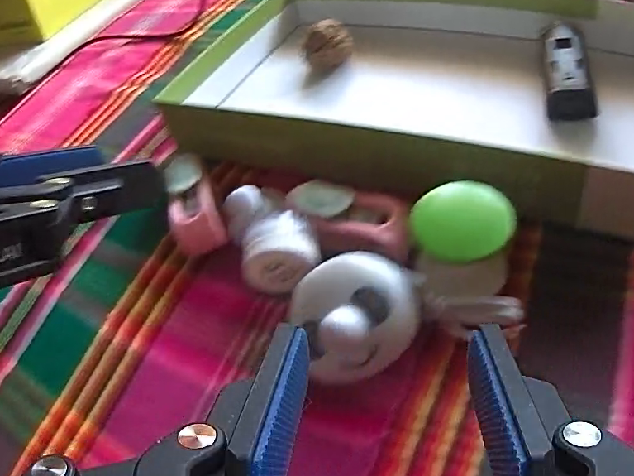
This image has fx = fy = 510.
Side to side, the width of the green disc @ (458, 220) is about 3.4 cm.
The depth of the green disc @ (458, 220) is 16.3 cm.
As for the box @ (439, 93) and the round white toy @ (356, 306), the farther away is the box.
